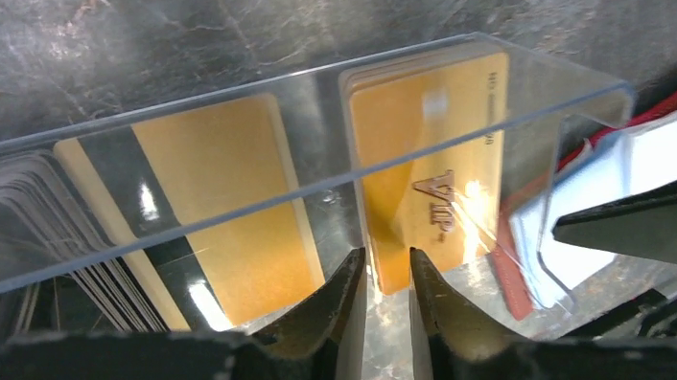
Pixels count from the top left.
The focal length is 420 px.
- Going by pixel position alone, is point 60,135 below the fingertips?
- No.
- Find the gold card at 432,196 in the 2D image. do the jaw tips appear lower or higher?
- The jaw tips are lower in the 2D image.
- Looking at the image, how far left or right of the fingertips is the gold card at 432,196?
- That's 0.6 inches right.
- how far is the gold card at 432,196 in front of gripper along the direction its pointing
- That'd be 0.5 inches.
